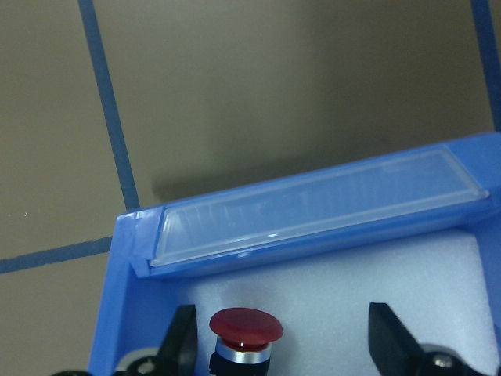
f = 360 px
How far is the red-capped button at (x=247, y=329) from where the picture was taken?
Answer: 180 mm
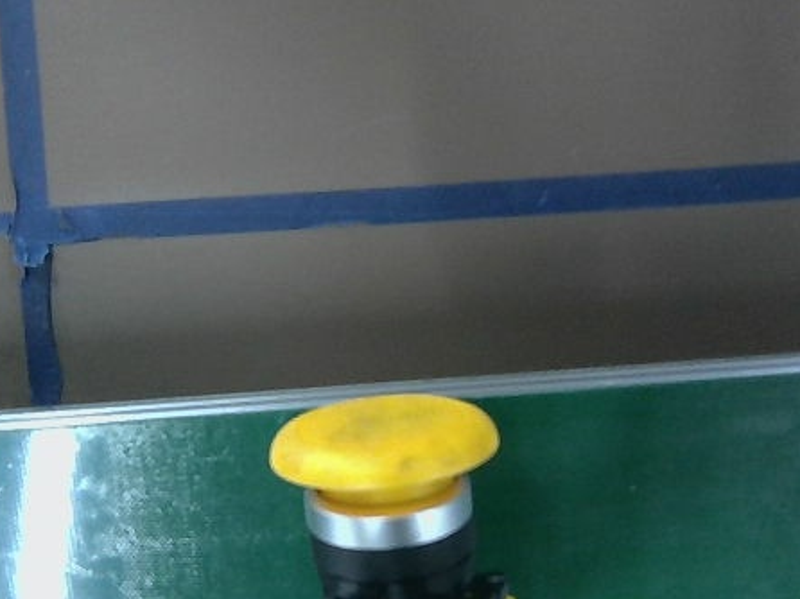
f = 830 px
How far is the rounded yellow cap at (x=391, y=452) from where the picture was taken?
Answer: 141 mm
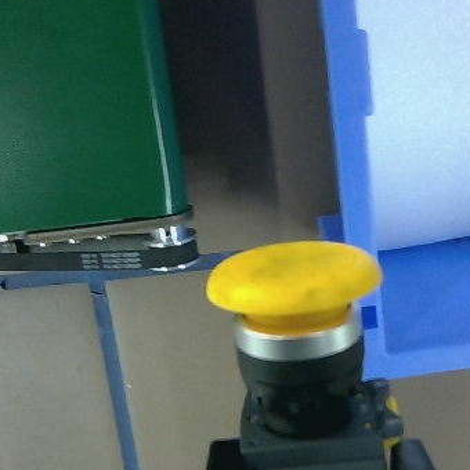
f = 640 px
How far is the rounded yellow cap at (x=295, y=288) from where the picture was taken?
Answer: 142 mm
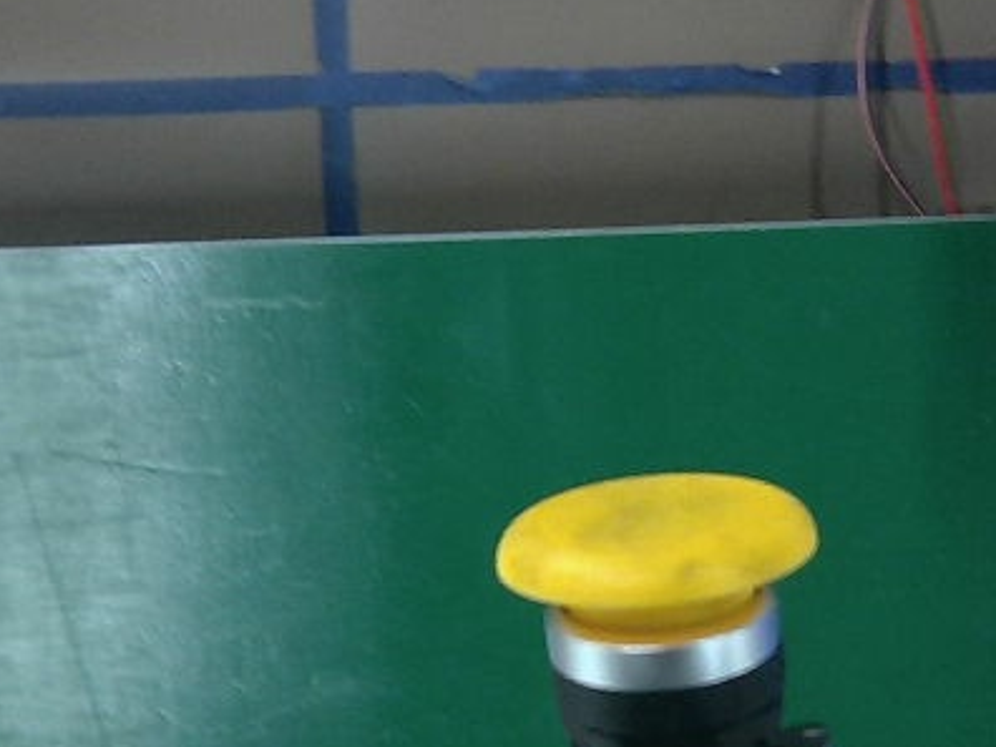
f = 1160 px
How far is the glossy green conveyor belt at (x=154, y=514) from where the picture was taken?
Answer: 298 mm
